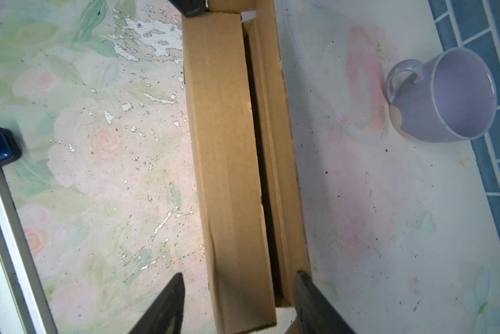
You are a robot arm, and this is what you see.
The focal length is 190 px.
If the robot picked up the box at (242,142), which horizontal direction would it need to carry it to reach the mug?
Right.
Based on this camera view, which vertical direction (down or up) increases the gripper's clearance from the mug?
Down.
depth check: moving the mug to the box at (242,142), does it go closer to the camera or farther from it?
Closer.
